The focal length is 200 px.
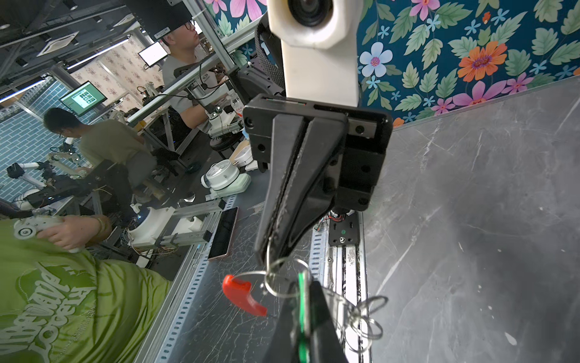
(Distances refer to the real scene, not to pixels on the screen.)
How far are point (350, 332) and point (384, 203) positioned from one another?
258mm

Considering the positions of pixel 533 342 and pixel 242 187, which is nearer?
pixel 533 342

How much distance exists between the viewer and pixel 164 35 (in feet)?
2.03

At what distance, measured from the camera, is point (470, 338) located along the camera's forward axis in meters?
0.29

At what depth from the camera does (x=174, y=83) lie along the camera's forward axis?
0.68m

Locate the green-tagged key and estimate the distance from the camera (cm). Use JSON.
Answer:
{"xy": [301, 302], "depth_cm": 7.4}

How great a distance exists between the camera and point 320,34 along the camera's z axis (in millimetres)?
99

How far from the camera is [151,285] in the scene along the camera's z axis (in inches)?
31.64

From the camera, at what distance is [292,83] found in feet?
0.45

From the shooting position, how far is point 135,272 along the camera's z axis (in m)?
0.81

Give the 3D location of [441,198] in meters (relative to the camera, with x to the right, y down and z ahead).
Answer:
(0.291, 0.048, 0.435)

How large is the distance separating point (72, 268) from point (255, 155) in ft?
3.02

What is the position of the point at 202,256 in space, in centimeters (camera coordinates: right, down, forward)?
(-31.7, 24.0, 63.6)

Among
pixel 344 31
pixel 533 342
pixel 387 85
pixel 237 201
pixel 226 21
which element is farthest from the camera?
pixel 237 201

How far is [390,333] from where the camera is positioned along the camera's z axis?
33.5 centimetres

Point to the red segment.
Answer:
(241, 295)

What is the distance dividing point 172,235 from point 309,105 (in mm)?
823

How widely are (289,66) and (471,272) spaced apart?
0.41 m

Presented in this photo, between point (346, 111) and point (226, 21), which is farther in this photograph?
point (226, 21)
